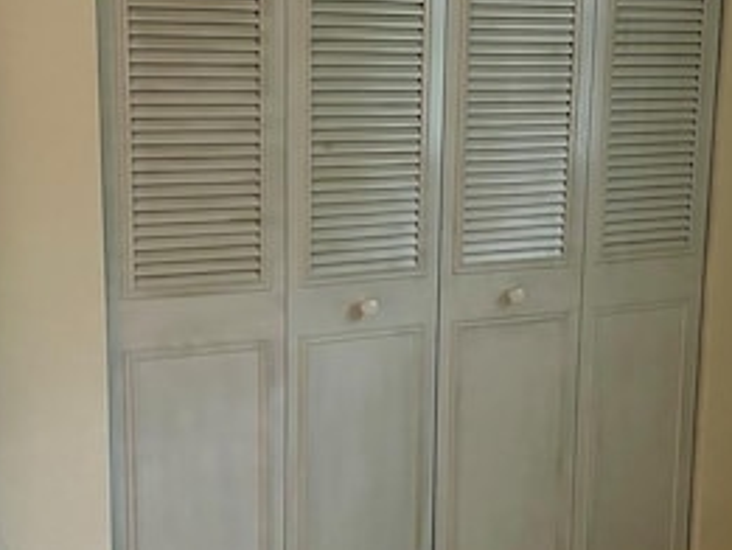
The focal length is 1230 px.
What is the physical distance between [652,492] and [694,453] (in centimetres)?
16

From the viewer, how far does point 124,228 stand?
2366mm

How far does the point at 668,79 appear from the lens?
2.93 m

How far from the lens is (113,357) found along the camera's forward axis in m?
2.40

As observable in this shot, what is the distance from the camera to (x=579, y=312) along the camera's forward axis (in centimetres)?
291

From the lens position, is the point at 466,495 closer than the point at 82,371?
No

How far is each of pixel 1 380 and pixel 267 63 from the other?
2.61 feet

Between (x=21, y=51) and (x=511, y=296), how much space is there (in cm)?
120

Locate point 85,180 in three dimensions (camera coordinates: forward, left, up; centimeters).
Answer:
(229, 52, 17)

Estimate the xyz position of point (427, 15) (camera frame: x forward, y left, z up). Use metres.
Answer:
(2.61, -0.13, 0.54)

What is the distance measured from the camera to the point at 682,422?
3116 mm

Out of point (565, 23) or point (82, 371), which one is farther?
point (565, 23)

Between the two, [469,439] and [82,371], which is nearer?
[82,371]

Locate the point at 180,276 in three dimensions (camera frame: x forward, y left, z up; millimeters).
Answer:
(2433, 364, -4)

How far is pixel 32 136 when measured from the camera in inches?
88.1

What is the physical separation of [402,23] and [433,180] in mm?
337

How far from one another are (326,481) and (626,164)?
1.02 m

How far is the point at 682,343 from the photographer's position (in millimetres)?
3075

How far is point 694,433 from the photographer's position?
313cm

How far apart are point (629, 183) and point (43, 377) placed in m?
1.43

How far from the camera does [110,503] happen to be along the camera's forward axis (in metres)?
2.42
